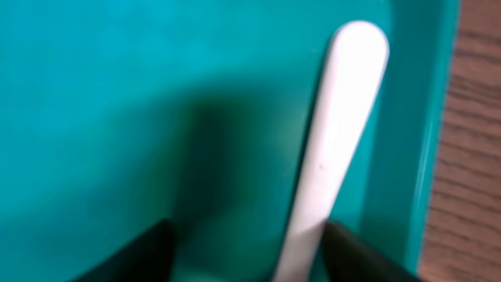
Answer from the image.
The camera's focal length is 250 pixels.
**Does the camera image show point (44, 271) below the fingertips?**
Yes.

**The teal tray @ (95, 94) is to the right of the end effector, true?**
No.

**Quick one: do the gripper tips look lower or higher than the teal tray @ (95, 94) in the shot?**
The gripper tips are lower in the shot.

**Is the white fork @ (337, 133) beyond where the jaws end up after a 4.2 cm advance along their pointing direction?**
No.

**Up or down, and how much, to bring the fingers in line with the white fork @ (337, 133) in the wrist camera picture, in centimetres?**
About 3.3 cm up.

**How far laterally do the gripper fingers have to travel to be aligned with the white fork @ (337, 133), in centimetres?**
Close to 3.4 cm right.

